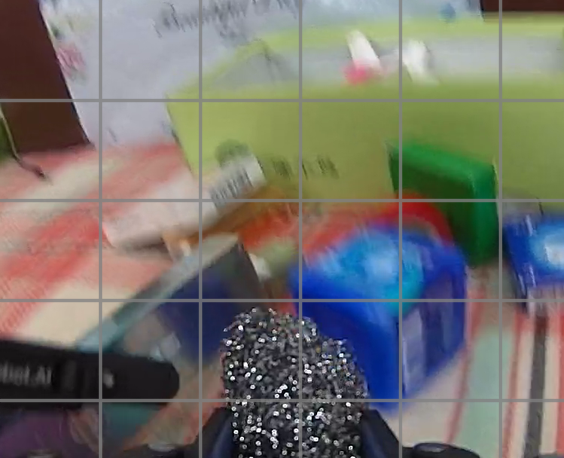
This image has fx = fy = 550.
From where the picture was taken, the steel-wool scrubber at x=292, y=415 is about 12 centimetres away.
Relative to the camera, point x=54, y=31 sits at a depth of 62 centimetres.
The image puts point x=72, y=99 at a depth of 67 centimetres.
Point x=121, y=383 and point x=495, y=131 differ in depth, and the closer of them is point x=121, y=383.
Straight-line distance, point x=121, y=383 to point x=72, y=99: 60 centimetres.
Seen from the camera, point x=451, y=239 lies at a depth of 29 centimetres.
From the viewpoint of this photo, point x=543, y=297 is 25 centimetres away.
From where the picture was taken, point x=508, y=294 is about 27 centimetres away.
